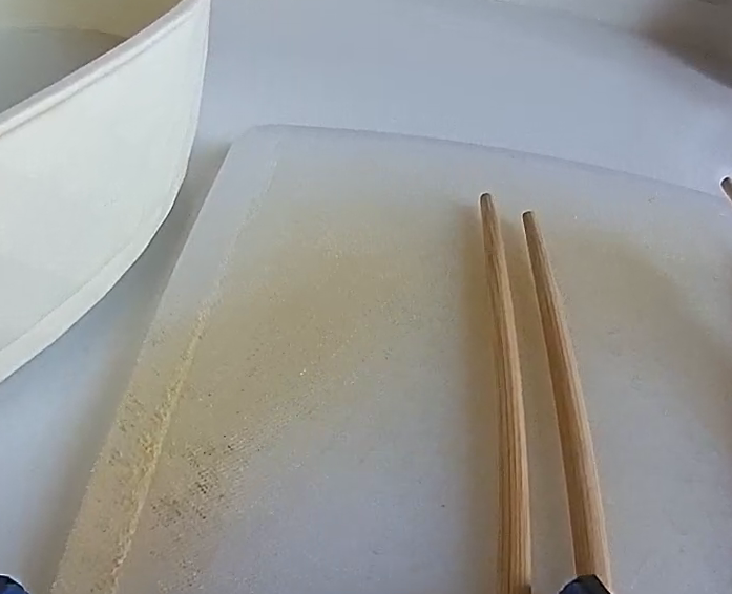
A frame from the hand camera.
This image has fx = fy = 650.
nearer to lens (the spot at pixel (352, 514) / the spot at pixel (196, 19))	the spot at pixel (352, 514)
the spot at pixel (100, 483) compared to the spot at pixel (701, 85), nearer	the spot at pixel (100, 483)
the spot at pixel (245, 424) observed depth	0.14 m
the spot at pixel (147, 280) z-depth	0.18 m
range to the spot at pixel (572, 376)	0.15 m
true distance the spot at pixel (147, 280) to the spot at pixel (701, 85)	0.36 m
